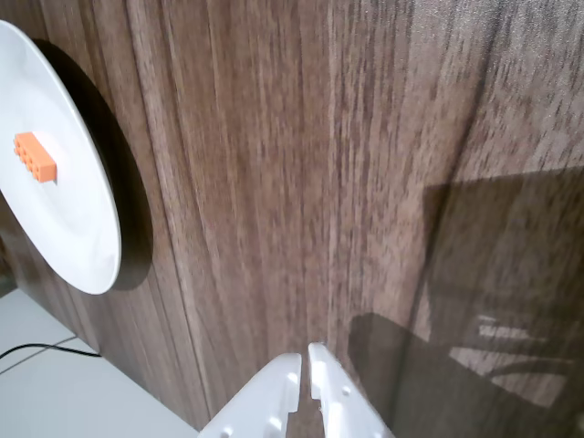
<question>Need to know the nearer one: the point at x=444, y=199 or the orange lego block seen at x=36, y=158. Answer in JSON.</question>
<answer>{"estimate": "point at x=444, y=199"}</answer>
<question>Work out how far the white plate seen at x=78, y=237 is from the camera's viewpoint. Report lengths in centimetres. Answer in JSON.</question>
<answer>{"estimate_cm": 23.7}</answer>
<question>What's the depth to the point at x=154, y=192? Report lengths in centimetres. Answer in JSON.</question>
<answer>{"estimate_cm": 18.1}</answer>
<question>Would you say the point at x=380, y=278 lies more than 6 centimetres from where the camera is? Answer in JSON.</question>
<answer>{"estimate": true}</answer>
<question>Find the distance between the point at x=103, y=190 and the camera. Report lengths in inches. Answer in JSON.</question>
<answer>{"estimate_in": 6.4}</answer>
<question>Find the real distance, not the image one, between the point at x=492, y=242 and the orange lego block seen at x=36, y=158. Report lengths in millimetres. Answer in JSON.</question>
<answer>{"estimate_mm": 257}</answer>
